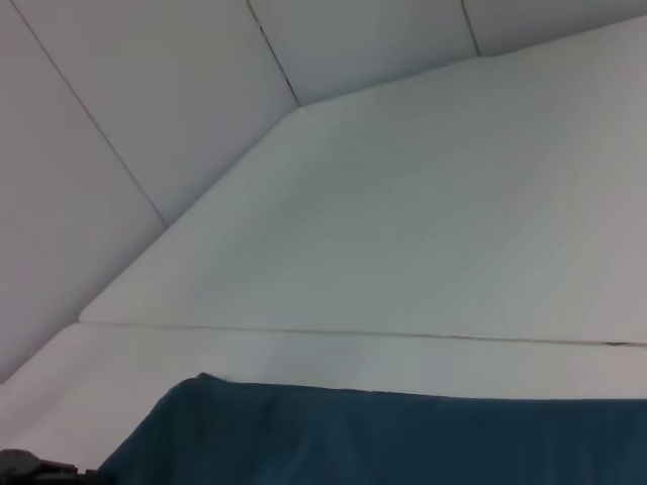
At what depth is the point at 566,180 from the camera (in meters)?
0.560

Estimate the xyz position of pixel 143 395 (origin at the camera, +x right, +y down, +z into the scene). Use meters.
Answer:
(-0.183, 0.148, 0.604)

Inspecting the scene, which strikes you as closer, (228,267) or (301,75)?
(228,267)

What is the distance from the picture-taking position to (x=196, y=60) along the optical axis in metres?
1.052

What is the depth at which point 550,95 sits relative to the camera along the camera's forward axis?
0.726m

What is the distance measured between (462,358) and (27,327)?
2.107 feet

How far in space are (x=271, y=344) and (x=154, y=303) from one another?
265 millimetres

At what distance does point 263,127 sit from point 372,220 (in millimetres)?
555

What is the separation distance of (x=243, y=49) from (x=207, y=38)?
0.078 m

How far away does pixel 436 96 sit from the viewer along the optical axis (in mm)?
901

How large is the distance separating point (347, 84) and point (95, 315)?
0.598 metres

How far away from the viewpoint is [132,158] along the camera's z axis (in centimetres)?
95.9

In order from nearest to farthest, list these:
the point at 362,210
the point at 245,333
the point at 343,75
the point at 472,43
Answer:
1. the point at 245,333
2. the point at 362,210
3. the point at 472,43
4. the point at 343,75

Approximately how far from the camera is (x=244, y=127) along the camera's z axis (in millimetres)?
1128

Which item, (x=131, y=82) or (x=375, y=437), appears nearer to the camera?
(x=375, y=437)

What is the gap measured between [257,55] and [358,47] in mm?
207

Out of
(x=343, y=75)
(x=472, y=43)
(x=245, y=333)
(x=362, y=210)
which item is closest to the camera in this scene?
(x=245, y=333)

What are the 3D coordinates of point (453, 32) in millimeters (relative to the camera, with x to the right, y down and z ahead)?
(190, -326, 949)

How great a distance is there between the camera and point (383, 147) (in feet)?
2.743

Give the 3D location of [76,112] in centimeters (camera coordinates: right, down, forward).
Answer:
(-36.6, -19.1, 89.3)

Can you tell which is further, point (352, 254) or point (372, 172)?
point (372, 172)

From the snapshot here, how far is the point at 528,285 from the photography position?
46.7 centimetres

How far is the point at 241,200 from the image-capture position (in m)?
0.930
